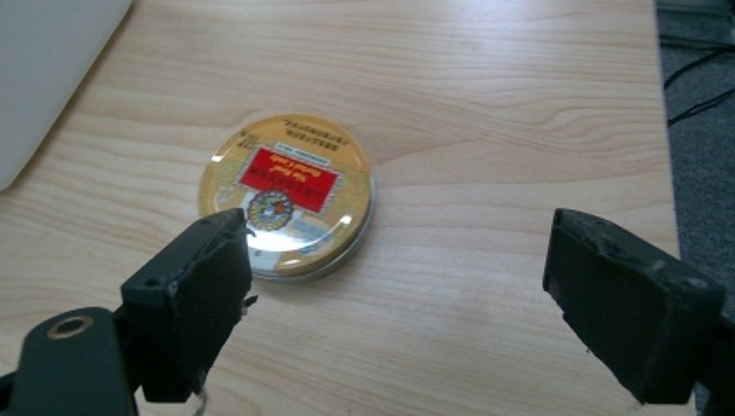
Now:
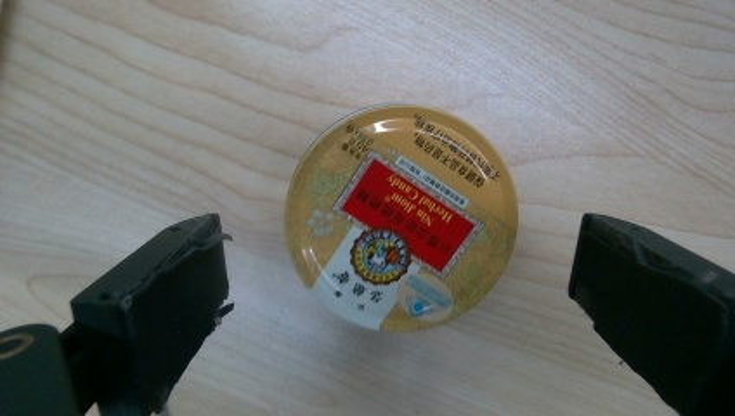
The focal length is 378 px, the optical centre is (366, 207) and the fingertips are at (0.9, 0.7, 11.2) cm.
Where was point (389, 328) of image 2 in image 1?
[282, 267]
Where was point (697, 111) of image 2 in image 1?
[498, 109]
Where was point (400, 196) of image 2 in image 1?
[280, 167]
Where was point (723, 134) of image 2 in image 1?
[524, 118]
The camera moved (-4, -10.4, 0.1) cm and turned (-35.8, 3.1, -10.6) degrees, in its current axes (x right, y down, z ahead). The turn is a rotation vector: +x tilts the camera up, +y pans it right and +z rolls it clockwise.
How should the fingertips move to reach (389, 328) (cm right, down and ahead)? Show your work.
Match in image 1: (282, 267)
Lens distortion: small
Without the rotation = (282, 267) rotated by (35.8, -3.1, 10.6) degrees = (262, -6)
Disparity in y = -6 − 328 = -334 px
Pixels from centre = -6 − 207 = -213 px
Depth = (focal length × move down − pixels from centre × move ahead) / disparity = (378 × (-10.4) − (-213) × 0.1) / (-334) = (-3931.2 − (-21.3)) / (-334) = -3909.9 / (-334) = 11.7 cm
Right of the camera = (x − centre x) × depth / focal length = (389 − 366) × 11.7 / 378 = 0.7 cm
Down from the camera = (y − centre y) × depth / focal length = (328 − 207) × 11.7 / 378 = 3.7 cm
From the fingertips = (right, down, depth) − fingertips = (0.7, 3.7, 11.7) − (0.9, 0.7, 11.2) = (-0.2, 3.0, 0.5) cm
Between the fingers? no
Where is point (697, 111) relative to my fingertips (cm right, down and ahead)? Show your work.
Match in image 1: (498, 109)
Lens distortion: small
Without the rotation = (498, 109) rotated by (35.8, -3.1, 10.6) degrees = (581, -193)
Disparity in y = -193 − 111 = -304 px
Pixels from centre = -193 − 207 = -400 px
Depth = (focal length × move down − pixels from centre × move ahead) / disparity = (378 × (-10.4) − (-400) × 0.1) / (-304) = (-3931.2 − (-40)) / (-304) = -3891.2 / (-304) = 12.8 cm
Right of the camera = (x − centre x) × depth / focal length = (697 − 366) × 12.8 / 378 = 11.2 cm
Down from the camera = (y − centre y) × depth / focal length = (111 − 207) × 12.8 / 378 = -3.3 cm
From the fingertips = (right, down, depth) − fingertips = (11.2, -3.3, 12.8) − (0.9, 0.7, 11.2) = (10.3, -4.0, 1.6) cm
Between the fingers? no
